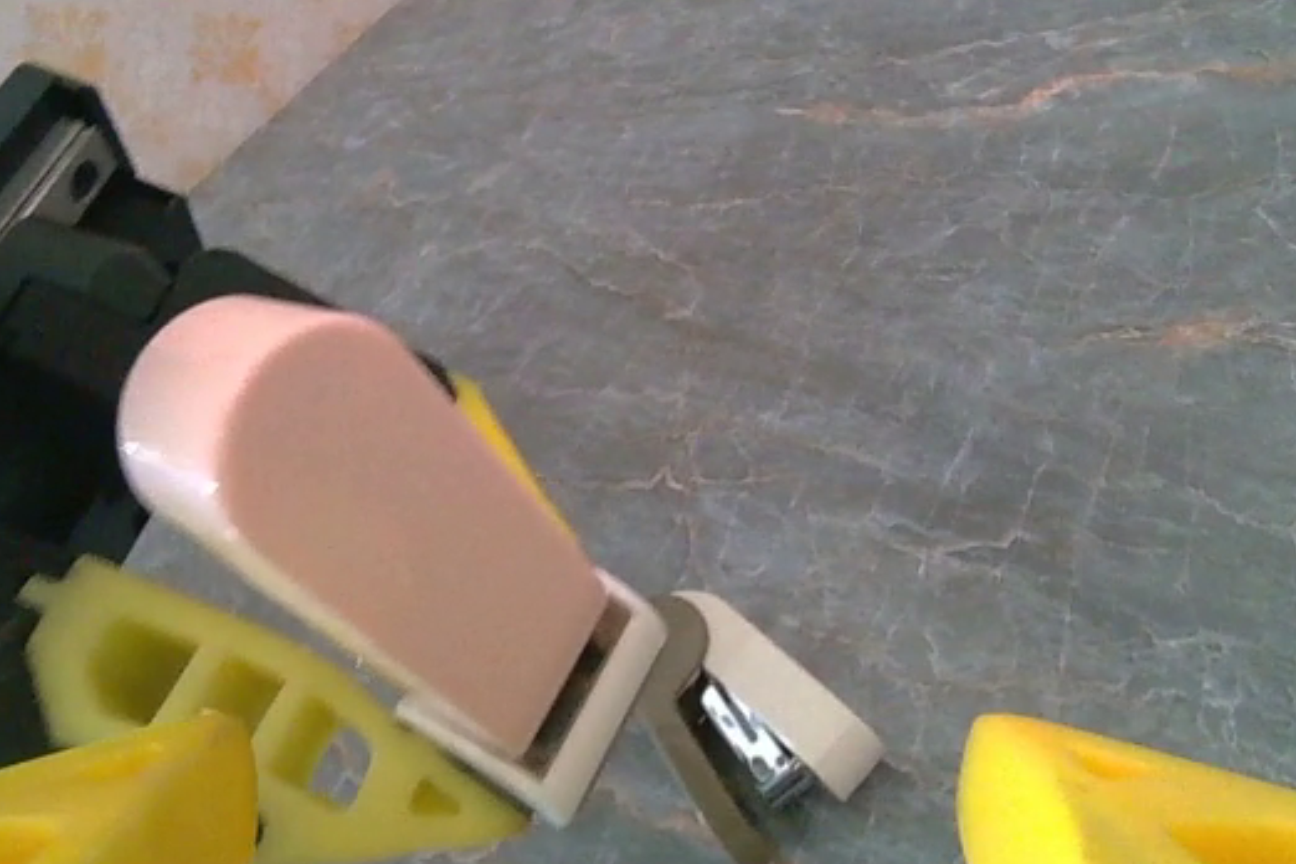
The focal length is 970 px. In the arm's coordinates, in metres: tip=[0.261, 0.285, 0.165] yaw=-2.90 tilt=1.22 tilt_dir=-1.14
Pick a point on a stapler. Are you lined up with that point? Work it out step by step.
Stapler: pixel (361, 517)
Where the gripper would land if lowered straight down: below the image
Gap right in the image ≈ -0.010 m
Gap up in the image ≈ 0.014 m
Image right, in the arm's axes = (cos(yaw), sin(yaw)) = (cos(-2.90), sin(-2.90)) = (-0.971, -0.239)
Image up, in the arm's axes = (-sin(yaw), cos(yaw)) = (0.239, -0.971)
Move = gap right × image right + gap up × image up = -0.010 × (-0.971, -0.239) + 0.014 × (0.239, -0.971) = (0.013, -0.011) m
Target = tip + move = (0.261, 0.285) + (0.013, -0.011) = (0.274, 0.274) m
Distance to move = √(0.013² + (-0.011)²) = 0.017 m
Lined up (within 0.02 m)? 0.017 < 0.02, so yes
